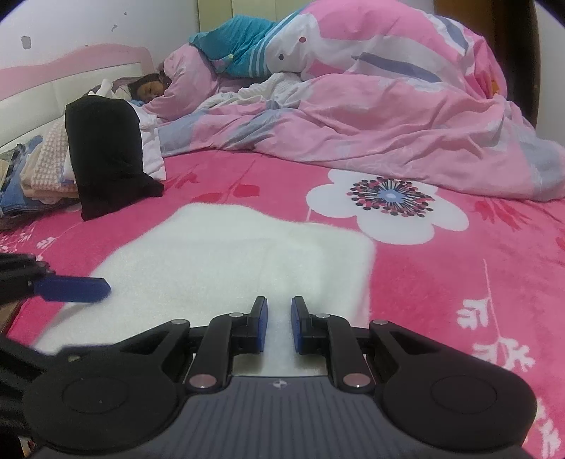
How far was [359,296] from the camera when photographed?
5.68 inches

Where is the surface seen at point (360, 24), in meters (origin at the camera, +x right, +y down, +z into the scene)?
(0.216, -0.600, 0.517)

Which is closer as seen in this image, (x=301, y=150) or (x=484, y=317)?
(x=484, y=317)

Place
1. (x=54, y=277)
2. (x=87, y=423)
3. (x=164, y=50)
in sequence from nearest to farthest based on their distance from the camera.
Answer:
1. (x=87, y=423)
2. (x=54, y=277)
3. (x=164, y=50)

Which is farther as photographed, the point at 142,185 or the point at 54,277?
the point at 142,185

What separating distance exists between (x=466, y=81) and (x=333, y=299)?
0.769 meters

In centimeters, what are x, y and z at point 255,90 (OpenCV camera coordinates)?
(-7.9, -46.3, 70.6)

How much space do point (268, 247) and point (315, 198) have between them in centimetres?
22.4

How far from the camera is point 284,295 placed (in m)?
0.150

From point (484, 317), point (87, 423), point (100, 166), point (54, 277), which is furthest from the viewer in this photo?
point (100, 166)

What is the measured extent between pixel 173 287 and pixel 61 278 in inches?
3.27

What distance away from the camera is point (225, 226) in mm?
217

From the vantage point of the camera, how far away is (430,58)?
480 millimetres

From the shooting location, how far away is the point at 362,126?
0.504 metres

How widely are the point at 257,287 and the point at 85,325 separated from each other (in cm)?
11.8

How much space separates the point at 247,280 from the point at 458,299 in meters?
0.190

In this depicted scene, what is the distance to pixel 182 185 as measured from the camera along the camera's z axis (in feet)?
1.533

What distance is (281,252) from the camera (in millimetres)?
180

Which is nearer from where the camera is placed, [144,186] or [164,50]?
[144,186]

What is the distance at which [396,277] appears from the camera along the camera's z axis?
235mm

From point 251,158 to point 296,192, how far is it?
0.186 meters

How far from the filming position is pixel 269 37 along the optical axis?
2.094 ft

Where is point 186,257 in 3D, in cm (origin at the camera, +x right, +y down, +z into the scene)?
(-6.7, 0.9, 18.0)
